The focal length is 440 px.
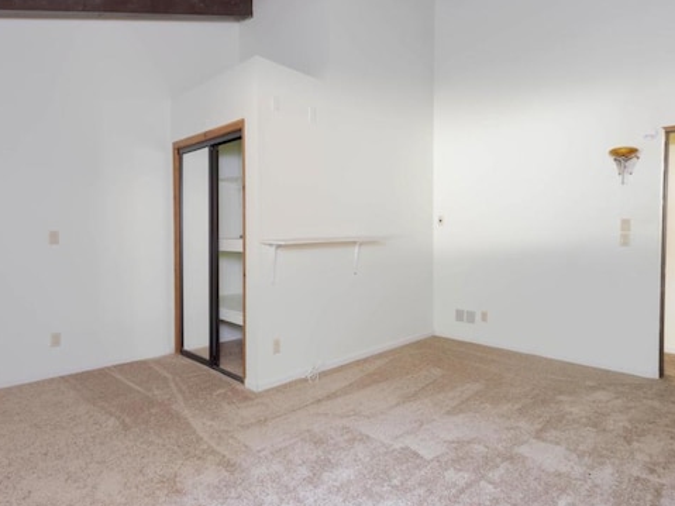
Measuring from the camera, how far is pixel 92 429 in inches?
109

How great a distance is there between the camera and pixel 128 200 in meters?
4.09

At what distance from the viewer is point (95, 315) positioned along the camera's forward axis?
392 centimetres

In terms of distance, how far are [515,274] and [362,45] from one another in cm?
262

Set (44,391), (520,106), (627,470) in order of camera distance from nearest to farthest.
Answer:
(627,470)
(44,391)
(520,106)

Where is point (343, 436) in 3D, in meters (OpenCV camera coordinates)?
(0.03, 1.08, 2.64)

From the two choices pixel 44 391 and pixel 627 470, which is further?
pixel 44 391

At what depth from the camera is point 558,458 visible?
2367 mm

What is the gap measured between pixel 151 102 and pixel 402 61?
2492mm

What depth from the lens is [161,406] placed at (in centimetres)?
310

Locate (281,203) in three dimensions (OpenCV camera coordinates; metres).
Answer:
(-0.44, -0.39, 3.48)

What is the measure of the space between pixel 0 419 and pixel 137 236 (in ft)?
5.86

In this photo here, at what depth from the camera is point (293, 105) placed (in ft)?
11.7

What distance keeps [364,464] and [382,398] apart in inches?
36.1

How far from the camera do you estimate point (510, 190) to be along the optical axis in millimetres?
4378

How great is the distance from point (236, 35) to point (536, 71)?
121 inches

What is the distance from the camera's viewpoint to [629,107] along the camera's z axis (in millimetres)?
3667

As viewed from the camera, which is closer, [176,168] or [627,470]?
[627,470]

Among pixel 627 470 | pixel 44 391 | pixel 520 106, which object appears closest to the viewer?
pixel 627 470

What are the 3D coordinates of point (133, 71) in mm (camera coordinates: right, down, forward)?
(-1868, -1665, 4062)

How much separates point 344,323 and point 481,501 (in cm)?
216

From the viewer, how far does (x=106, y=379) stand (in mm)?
3649

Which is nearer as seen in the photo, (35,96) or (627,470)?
(627,470)
